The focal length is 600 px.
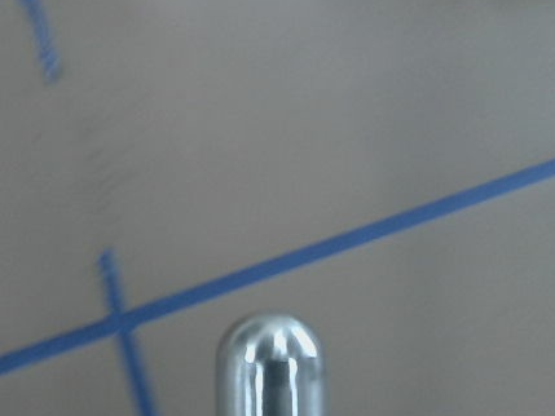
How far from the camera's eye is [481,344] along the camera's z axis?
0.321 meters

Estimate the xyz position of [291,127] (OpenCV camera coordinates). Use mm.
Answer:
(8, -44, 334)

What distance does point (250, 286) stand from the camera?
31.0 cm

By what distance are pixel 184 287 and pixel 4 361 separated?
9.5 cm

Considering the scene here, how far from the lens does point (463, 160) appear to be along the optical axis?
0.343m

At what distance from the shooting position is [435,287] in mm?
325

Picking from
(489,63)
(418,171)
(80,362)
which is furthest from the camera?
(489,63)

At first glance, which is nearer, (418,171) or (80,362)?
(80,362)

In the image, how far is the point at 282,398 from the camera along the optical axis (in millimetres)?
129

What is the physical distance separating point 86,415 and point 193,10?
22.4 centimetres

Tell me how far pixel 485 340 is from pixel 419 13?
18.8 centimetres

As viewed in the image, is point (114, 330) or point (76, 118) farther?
point (76, 118)

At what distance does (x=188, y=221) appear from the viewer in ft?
1.024

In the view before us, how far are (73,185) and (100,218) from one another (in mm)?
23

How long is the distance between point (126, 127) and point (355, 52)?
0.135 m

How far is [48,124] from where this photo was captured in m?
0.311

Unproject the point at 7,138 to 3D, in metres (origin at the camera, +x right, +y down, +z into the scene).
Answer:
(-0.141, -0.036, 0.306)

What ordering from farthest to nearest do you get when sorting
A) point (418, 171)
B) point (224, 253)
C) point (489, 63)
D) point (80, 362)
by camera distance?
point (489, 63)
point (418, 171)
point (224, 253)
point (80, 362)

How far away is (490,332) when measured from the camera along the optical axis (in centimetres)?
32.4

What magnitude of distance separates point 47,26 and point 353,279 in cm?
21.5

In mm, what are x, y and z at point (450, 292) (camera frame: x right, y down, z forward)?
(91, 45, 325)

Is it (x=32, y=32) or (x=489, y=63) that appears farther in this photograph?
(x=489, y=63)

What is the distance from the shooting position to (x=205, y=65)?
1.095 ft
